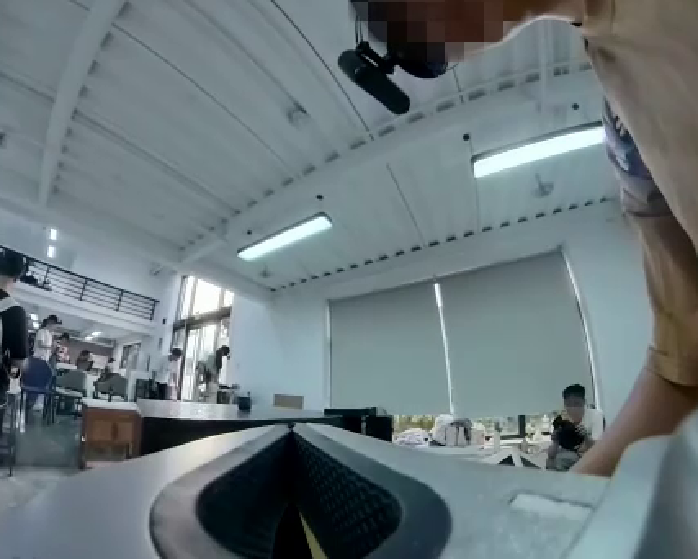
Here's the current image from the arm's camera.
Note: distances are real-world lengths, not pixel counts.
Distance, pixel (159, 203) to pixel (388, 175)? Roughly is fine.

They're about 2.4 metres apart.

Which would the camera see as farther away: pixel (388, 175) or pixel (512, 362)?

Pixel (512, 362) is more distant.

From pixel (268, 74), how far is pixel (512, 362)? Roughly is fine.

Roughly 3.9 metres.

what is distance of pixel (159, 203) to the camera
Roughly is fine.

Looks like 2.1 metres.

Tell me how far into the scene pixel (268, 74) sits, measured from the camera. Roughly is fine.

The camera is 1.3 metres from pixel (268, 74).

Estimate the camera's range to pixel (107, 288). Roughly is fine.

3.3 metres.

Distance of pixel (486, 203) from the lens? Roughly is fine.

2.7 metres from the camera.

